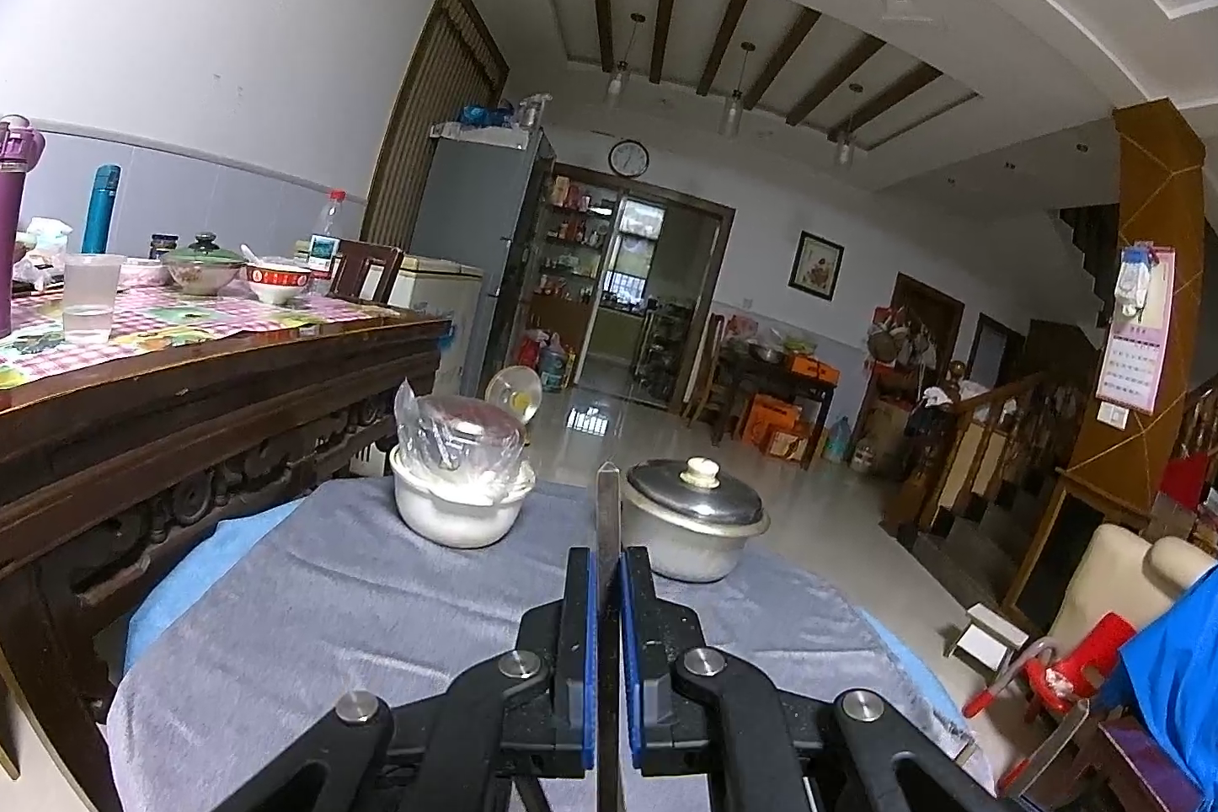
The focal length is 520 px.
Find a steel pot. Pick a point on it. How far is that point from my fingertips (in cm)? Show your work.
Where the fingertips would meet: pixel (597, 564), depth ≈ 13.1 cm
Steel pot: pixel (691, 514), depth ≈ 63.1 cm
Forward = object depth − fingertip depth = 63.1 − 13.1 = 50.0 cm
Right of the fingertips ≈ 11.5 cm
Down from the fingertips ≈ 7.1 cm
Total distance = √(forward² + right² + down²) = √(50.0² + 11.5² + 7.1²) = 51.8 cm
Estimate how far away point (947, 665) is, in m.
1.581
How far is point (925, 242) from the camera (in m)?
4.358
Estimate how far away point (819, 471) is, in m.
4.182
